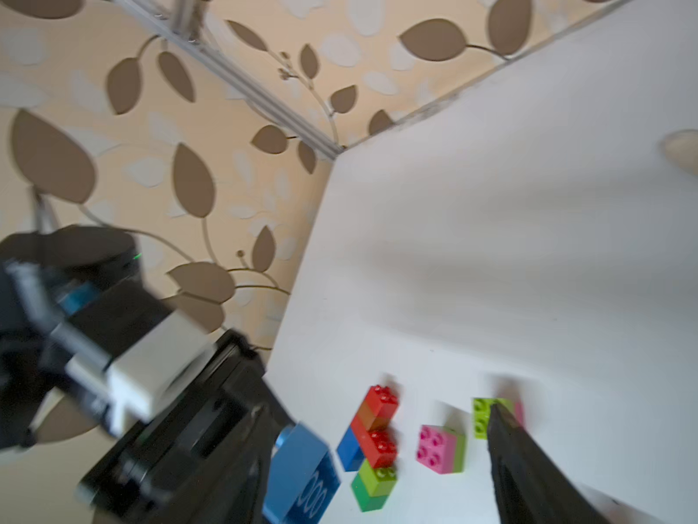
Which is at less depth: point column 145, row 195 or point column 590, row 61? point column 590, row 61
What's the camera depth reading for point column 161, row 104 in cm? approximately 64.7 cm
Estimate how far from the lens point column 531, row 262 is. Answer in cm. approximately 30.3 cm
